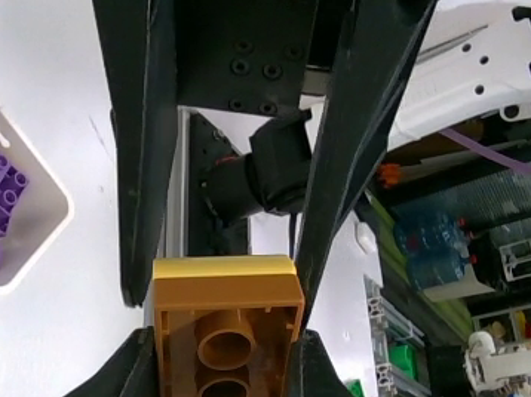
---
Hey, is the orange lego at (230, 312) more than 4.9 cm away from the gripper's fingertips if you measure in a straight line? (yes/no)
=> No.
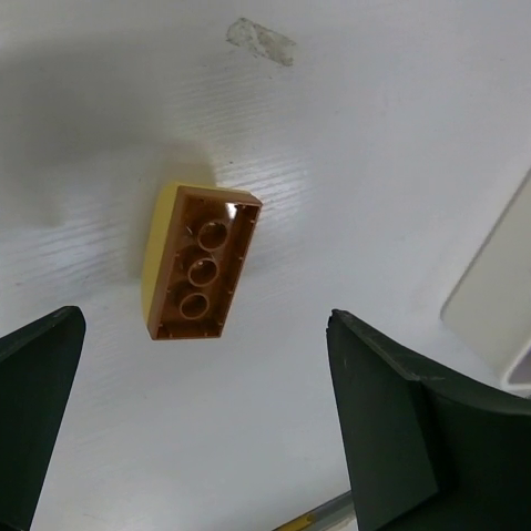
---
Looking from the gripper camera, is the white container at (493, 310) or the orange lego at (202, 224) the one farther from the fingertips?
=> The white container.
